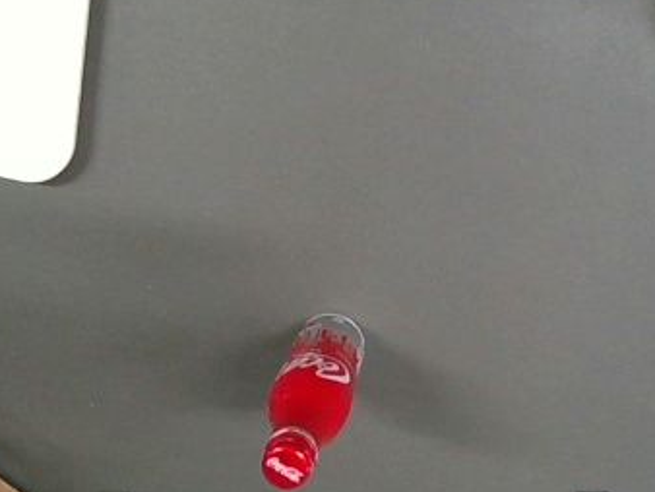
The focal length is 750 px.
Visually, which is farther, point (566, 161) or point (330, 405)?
point (566, 161)

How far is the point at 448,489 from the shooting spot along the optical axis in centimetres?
60.6

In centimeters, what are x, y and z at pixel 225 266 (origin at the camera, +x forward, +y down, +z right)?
(58.4, 1.6, -7.7)

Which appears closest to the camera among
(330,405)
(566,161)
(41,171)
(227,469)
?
(330,405)

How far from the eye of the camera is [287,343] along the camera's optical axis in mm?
593

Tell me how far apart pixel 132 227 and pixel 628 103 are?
0.380m

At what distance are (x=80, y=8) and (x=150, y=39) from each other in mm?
53

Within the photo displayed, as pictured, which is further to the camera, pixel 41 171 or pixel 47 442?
pixel 47 442

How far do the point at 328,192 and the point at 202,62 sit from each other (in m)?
0.130

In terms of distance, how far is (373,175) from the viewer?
55.3 cm

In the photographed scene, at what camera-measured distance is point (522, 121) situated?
531 millimetres

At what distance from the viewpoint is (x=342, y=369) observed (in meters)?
0.498

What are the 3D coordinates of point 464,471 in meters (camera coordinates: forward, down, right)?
(0.601, 0.185, 0.112)

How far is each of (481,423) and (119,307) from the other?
30.2 cm

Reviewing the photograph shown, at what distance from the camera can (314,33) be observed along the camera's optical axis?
0.535 m

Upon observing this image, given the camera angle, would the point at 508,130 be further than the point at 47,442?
No

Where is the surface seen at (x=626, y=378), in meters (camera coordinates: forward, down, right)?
(0.567, 0.104, 0.235)

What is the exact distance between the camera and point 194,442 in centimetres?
62.4

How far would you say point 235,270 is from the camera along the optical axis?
1.916 ft

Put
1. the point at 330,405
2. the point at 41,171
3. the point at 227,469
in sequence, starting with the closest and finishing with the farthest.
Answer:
the point at 330,405 → the point at 41,171 → the point at 227,469

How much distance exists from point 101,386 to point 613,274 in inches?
16.35

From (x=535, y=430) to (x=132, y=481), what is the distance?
337 millimetres

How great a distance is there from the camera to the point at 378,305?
0.577 meters
